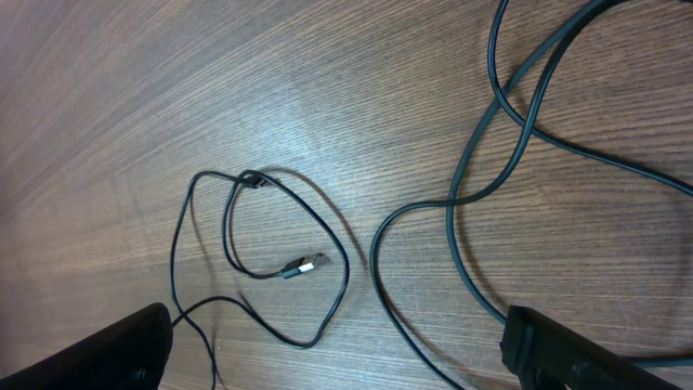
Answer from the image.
In the photo, the small plug located at (304, 264) is found to the left of the gripper.
The gripper's remaining advance to be level with the small plug located at (304, 264) is 5.3 in.
